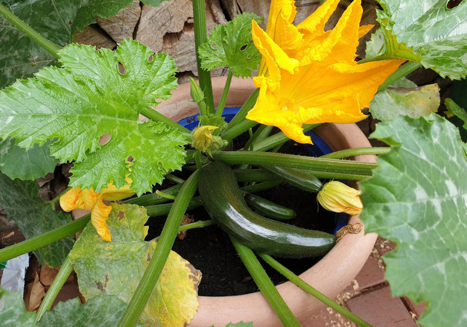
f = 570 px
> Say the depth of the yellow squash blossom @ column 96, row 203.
65 cm
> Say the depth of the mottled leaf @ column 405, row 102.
86 cm
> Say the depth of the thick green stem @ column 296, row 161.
65 cm
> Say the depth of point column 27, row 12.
75 cm
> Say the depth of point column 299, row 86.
65 cm
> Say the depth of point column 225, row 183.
71 cm
